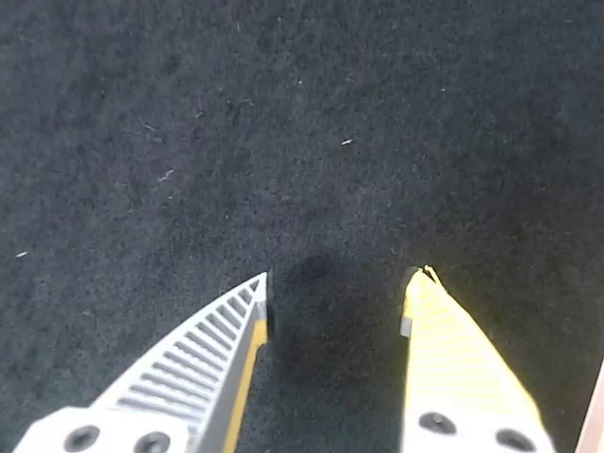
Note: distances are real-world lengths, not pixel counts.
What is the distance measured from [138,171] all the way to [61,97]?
3.6cm

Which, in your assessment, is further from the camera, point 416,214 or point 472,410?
point 416,214

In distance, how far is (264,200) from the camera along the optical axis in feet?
0.482

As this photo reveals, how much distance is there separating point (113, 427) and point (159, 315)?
72 mm

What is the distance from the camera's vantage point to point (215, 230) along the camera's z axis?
14.5cm

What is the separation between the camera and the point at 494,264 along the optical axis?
149 mm

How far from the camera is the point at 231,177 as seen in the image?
147 mm

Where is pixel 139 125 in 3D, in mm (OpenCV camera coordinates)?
(-52, -32, 146)

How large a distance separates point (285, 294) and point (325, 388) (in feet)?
0.109

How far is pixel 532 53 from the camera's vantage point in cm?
15.7

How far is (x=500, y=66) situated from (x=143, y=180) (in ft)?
0.435

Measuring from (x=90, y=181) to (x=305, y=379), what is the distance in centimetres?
9.7

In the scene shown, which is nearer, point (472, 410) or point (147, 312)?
point (472, 410)

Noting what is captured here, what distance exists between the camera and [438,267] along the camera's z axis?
0.484 feet

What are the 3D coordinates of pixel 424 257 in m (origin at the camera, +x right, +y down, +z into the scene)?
(0.045, 0.012, 0.148)

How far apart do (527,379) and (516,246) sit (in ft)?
0.148

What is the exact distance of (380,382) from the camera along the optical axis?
0.471 ft

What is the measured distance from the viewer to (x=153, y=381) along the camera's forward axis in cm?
8.5

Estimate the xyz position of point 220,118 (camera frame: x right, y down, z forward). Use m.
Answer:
(-0.025, -0.035, 0.148)

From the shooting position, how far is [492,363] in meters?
0.090
